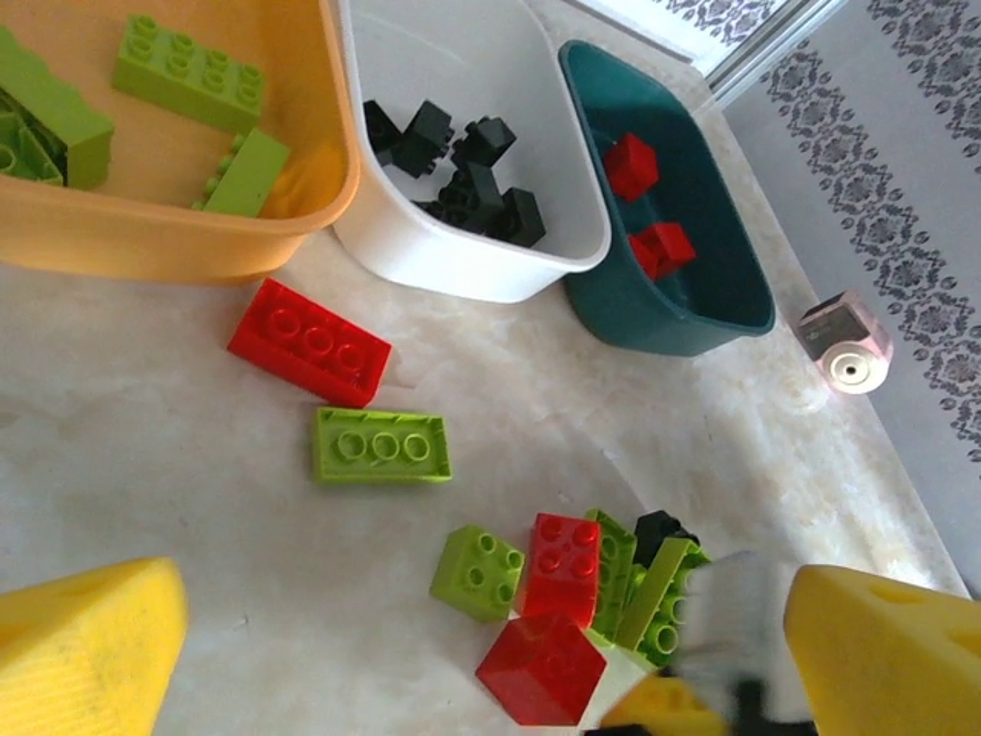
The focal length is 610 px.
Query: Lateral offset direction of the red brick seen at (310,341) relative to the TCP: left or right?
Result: left
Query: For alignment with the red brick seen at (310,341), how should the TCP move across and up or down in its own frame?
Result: left by 77 mm; down by 32 mm
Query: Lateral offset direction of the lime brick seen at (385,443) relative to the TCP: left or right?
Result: left
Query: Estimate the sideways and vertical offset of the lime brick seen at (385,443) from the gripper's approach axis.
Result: left by 45 mm; down by 78 mm
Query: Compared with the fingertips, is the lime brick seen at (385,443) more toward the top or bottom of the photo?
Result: top
